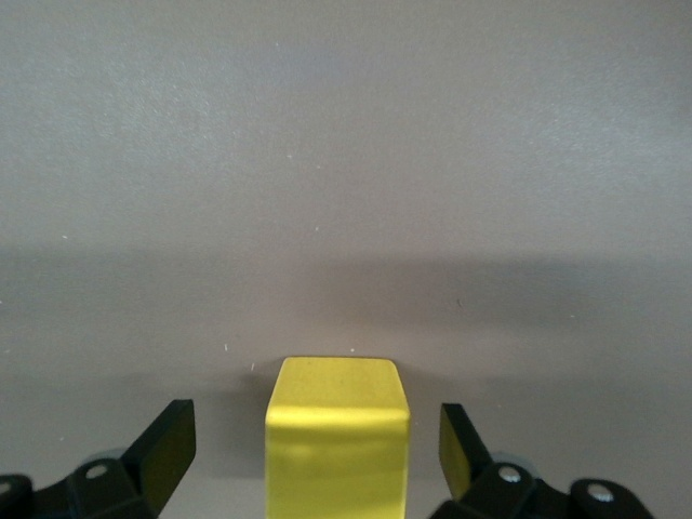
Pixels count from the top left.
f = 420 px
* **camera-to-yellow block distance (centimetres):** 14.3
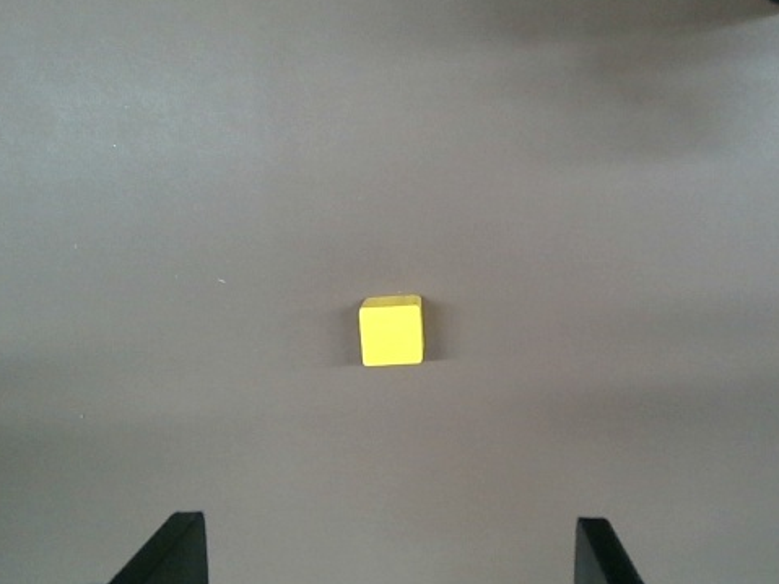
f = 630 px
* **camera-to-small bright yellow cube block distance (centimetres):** 51.2
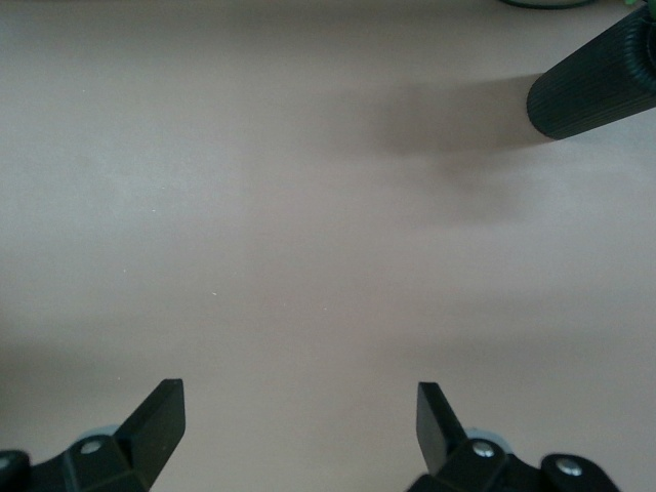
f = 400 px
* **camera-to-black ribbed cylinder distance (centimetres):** 40.3
